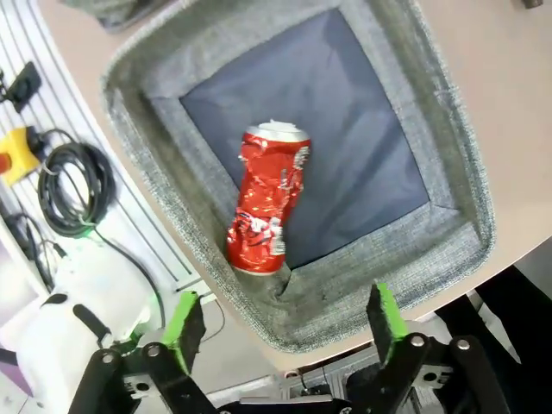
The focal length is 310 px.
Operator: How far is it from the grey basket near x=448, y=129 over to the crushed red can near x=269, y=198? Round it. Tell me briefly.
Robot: 15 centimeters
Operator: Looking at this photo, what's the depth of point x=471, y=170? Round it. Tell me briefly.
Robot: Around 21 centimeters.
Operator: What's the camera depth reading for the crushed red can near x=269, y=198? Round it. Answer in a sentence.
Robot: The depth is 25 centimeters.
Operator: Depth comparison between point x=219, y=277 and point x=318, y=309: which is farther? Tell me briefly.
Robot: point x=318, y=309
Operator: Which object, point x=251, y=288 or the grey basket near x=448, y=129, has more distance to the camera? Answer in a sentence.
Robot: That's point x=251, y=288.
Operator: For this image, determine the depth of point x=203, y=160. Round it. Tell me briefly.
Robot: Around 28 centimeters.
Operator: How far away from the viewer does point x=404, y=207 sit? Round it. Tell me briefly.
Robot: Close to 29 centimeters.
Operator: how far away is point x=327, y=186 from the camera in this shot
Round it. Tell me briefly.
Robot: Close to 29 centimeters.
